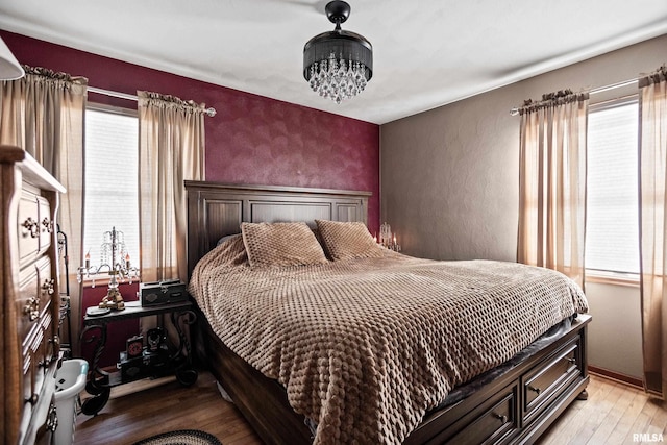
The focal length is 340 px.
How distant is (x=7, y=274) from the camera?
714 mm

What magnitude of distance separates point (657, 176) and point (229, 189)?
3.18 metres

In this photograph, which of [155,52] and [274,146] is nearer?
[155,52]

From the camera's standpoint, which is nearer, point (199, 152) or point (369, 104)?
point (199, 152)

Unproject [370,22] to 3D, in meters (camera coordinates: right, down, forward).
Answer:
(0.24, -1.30, 2.21)

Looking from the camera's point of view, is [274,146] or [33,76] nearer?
[33,76]

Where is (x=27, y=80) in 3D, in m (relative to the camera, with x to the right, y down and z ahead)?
(-2.05, -0.95, 2.26)

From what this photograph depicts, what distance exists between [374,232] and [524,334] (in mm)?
2869

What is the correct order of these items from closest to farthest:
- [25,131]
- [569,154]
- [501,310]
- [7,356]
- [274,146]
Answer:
[7,356], [501,310], [25,131], [569,154], [274,146]

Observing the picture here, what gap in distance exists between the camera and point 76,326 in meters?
2.42

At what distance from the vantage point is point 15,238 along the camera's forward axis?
0.77 m

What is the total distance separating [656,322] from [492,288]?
5.05 feet

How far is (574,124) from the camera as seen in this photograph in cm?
268

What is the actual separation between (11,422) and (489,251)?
3.48m

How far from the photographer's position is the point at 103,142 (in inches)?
104

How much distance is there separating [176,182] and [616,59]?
3.56 meters

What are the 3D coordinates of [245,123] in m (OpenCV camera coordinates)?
(-0.87, -0.98, 3.36)

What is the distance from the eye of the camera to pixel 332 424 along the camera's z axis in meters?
1.02

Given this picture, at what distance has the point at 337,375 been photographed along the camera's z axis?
1065mm

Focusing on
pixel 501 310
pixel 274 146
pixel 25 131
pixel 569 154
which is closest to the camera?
pixel 501 310

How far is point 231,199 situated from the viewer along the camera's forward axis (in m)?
2.99

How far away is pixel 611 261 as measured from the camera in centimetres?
264

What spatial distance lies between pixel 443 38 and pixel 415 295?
6.21 feet
